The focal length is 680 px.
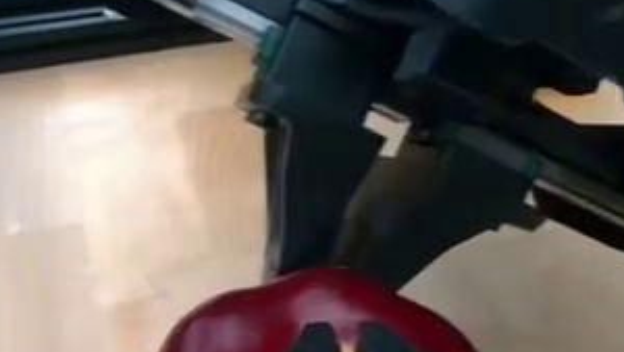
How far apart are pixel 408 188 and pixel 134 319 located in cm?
10.7

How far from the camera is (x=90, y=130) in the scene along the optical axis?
303 mm

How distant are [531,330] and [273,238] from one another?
106 mm

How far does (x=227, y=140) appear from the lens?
301 millimetres

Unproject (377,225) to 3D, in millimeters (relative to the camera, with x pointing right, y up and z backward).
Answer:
(16, -12, -162)

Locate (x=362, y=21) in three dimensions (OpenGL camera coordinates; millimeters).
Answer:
(10, 32, -145)

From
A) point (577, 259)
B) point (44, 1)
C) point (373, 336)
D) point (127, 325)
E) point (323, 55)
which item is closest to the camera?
point (373, 336)

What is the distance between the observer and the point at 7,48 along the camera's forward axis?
34.1 cm

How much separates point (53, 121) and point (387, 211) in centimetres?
20.3

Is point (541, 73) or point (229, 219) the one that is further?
point (229, 219)

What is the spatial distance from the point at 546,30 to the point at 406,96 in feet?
0.174

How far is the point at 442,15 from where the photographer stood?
143 mm

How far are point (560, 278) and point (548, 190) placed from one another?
0.266 feet

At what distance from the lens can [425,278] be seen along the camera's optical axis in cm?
23.6

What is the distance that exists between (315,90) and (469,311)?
0.116 meters

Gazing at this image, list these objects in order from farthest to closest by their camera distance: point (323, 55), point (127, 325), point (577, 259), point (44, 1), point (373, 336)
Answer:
point (44, 1)
point (577, 259)
point (127, 325)
point (323, 55)
point (373, 336)

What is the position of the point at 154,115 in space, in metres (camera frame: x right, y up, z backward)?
(-0.073, 0.027, -0.315)

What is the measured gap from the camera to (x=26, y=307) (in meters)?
0.218

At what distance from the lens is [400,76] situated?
0.472ft

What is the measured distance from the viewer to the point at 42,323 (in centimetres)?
21.2

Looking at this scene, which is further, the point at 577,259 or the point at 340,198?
the point at 577,259

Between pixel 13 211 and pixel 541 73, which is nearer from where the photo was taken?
pixel 541 73

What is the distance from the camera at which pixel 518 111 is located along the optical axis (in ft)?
0.513
